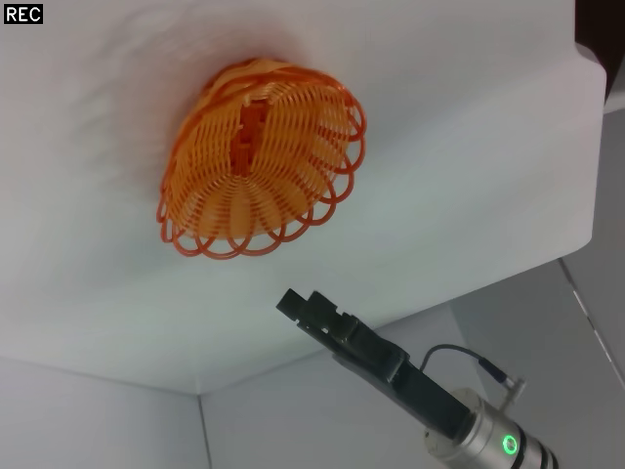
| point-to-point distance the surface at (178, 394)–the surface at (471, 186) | 20.4 inches |
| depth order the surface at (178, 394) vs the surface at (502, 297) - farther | the surface at (502, 297) |
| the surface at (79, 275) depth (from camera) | 18.2 inches |
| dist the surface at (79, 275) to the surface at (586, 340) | 36.1 inches |
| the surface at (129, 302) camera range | 20.9 inches |
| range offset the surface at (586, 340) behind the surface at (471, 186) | 21.7 inches |
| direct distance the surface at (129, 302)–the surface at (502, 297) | 32.2 inches |
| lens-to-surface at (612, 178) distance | 45.3 inches |
